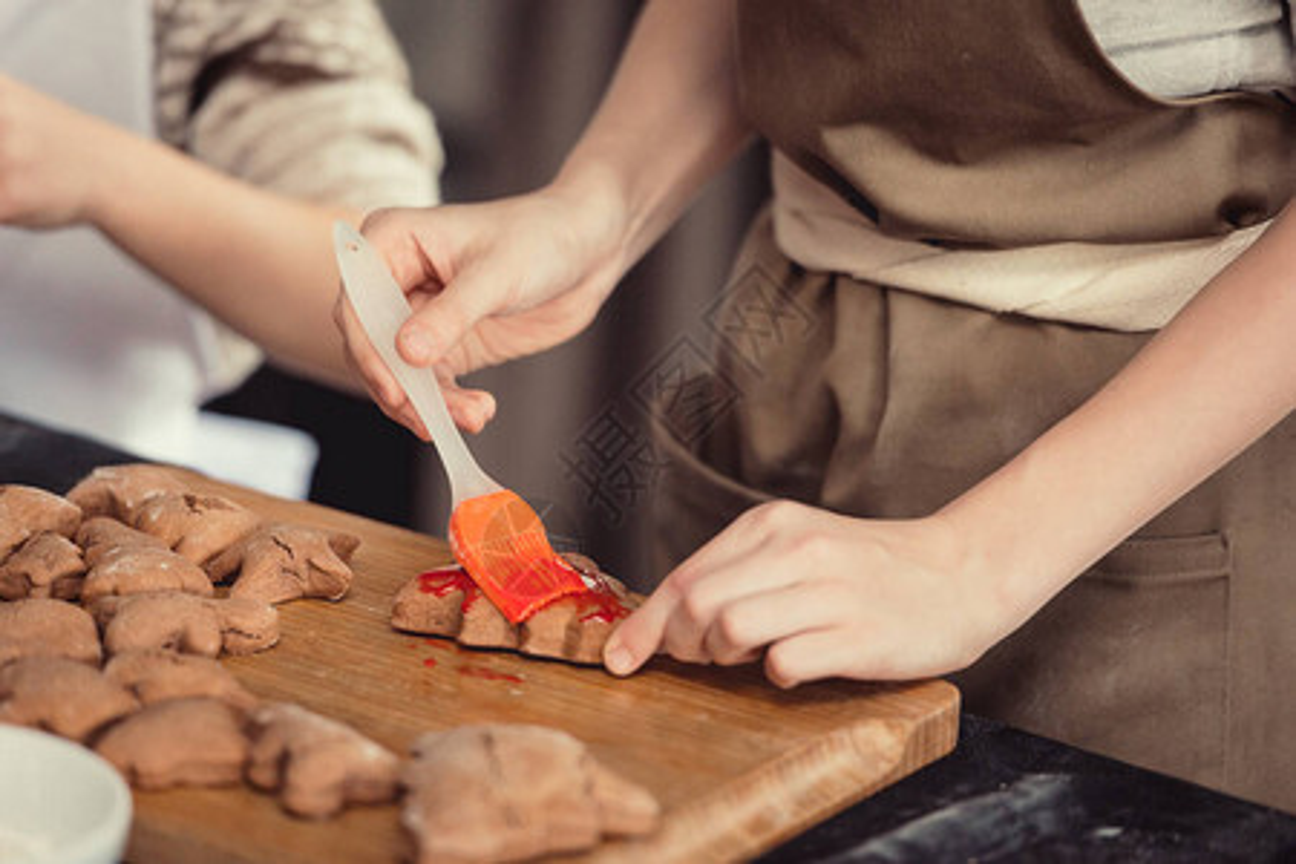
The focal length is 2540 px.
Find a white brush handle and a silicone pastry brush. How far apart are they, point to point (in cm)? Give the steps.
White brush handle: pixel (410, 378), depth ≈ 112.3 cm
Silicone pastry brush: pixel (473, 491), depth ≈ 111.7 cm
Difference in the image plane ≈ 5.7 cm
Depth difference = 112.3 - 111.7 = 0.6 cm
Total distance = √(difference in the image plane² + depth difference²) = √(5.7² + 0.6²) = 5.7 cm
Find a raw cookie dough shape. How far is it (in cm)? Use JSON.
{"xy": [528, 637], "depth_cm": 104.9}
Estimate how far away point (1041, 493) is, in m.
1.006
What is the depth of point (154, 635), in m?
1.020
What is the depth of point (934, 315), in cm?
117.1
